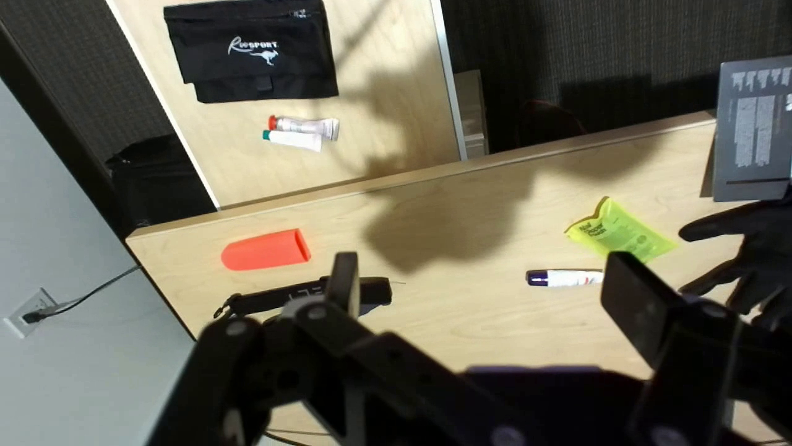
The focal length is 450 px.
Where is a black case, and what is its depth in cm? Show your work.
Pixel: (251, 44)
Opposite edges: (175, 53), (331, 46)
Apparent span = sqrt((331 - 175)^2 + (53 - 46)^2) = 156 px
Actual span: about 17.0 cm
Depth = focal length * actual span / apparent span = 450 * 17.0 / 156 = 49.0 cm
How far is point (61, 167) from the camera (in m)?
1.320
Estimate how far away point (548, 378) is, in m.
0.095
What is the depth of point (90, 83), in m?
1.278
